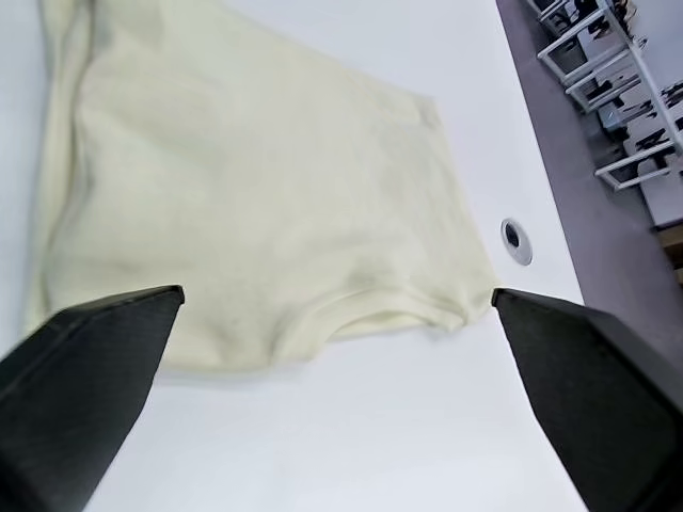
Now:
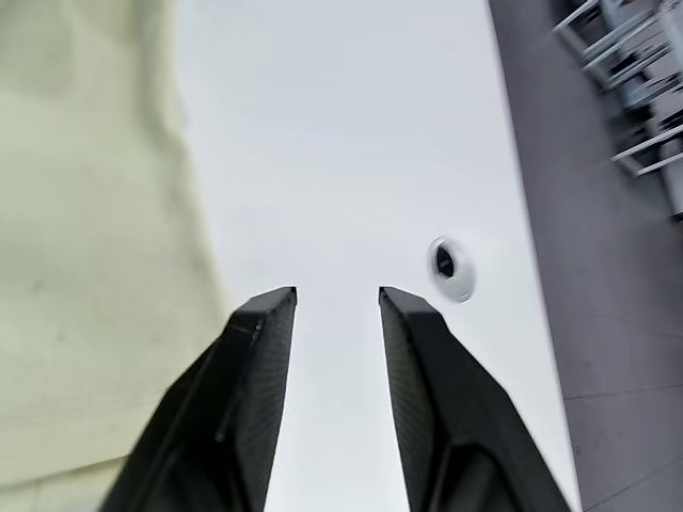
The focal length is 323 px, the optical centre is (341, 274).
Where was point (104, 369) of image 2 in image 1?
[356, 277]
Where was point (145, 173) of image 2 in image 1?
[352, 160]
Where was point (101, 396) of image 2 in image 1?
[358, 292]
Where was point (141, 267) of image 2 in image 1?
[360, 219]
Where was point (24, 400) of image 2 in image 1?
[326, 288]
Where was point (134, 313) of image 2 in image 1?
[362, 246]
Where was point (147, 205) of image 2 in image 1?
[356, 180]
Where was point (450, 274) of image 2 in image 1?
[516, 245]
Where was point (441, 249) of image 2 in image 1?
[508, 226]
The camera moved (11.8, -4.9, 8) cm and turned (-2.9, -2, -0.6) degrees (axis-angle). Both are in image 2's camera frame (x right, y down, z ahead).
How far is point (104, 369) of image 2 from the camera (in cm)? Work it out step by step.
In image 1: (356, 277)
Lens distortion: small
Without the rotation = (356, 277) rotated by (2.9, 2, 0.6) degrees = (367, 261)
Disparity in x = 367 − 104 = 263 px
Pixels from centre = 367 − 341 = 26 px
Depth = (focal length × move right − pixels from centre × move ahead) / disparity = (323 × 11.8 − 26 × 8) / 263 = (3811.4 − 208) / 263 = 3603.4 / 263 = 13.7 cm
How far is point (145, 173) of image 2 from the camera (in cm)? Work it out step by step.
In image 1: (352, 160)
Lens distortion: small
Without the rotation = (352, 160) rotated by (2.9, 2, 0.6) degrees = (365, 141)
Disparity in x = 365 − 145 = 220 px
Pixels from centre = 365 − 341 = 24 px
Depth = (focal length × move right − pixels from centre × move ahead) / disparity = (323 × 11.8 − 24 × 8) / 220 = (3811.4 − 192) / 220 = 3619.4 / 220 = 16.5 cm
